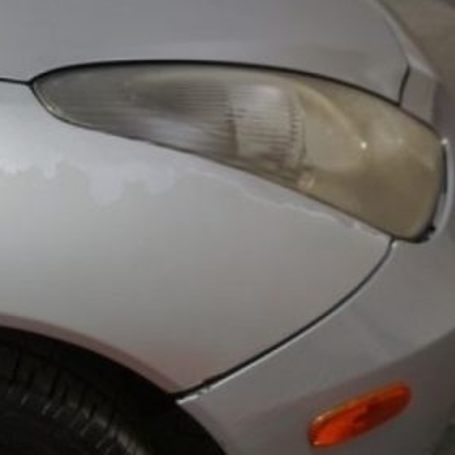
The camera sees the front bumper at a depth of 1.5 meters.
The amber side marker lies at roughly 1.5 meters from the camera.
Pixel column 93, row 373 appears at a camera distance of 1.4 meters.
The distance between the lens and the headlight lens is 1.5 meters.
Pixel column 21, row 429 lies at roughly 1.4 meters from the camera.
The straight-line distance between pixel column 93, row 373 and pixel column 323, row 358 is 0.2 meters.
